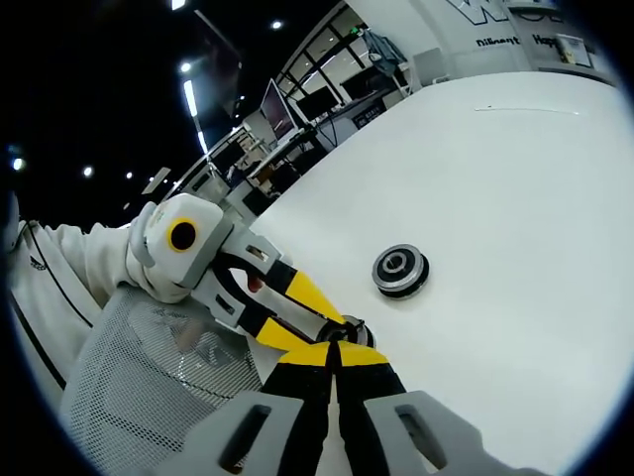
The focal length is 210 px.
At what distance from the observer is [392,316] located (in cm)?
14.4

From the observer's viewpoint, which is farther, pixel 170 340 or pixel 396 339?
pixel 170 340

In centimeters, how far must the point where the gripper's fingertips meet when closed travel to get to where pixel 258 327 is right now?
5.4

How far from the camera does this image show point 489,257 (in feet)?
0.394

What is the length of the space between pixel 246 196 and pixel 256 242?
3.772 metres

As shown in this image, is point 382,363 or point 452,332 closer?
point 382,363

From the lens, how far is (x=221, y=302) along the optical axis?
157 mm

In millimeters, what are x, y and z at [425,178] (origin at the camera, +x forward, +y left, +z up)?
(238, -128, 83)

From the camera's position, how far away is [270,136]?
189.60 inches

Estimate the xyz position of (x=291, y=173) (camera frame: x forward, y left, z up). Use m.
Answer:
(3.528, 0.595, 1.242)

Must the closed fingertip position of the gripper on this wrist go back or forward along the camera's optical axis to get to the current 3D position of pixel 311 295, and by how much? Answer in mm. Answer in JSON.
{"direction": "forward", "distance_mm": 20}

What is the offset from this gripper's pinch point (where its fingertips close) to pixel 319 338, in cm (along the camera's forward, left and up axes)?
(2.2, 0.9, -1.1)

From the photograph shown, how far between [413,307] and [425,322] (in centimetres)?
1.6

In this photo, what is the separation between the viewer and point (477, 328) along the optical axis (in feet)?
0.314

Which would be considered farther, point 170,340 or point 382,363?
point 170,340

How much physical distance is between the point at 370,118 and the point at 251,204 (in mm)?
2625

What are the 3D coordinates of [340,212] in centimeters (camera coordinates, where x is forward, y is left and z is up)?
(31.1, -2.2, 4.6)

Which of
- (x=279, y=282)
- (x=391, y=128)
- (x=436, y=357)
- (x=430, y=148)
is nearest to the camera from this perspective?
(x=436, y=357)

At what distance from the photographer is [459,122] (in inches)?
11.56

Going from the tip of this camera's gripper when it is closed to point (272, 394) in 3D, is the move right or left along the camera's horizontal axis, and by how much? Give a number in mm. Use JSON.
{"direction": "left", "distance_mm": 22}

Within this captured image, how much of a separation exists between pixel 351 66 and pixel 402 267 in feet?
13.008

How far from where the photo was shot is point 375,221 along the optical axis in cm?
24.1

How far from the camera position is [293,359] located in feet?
0.264

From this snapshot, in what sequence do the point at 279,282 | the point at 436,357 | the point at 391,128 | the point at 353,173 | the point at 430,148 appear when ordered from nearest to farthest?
the point at 436,357 → the point at 279,282 → the point at 430,148 → the point at 353,173 → the point at 391,128

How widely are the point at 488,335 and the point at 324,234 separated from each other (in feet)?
0.779

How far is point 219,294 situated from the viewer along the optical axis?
15.8cm
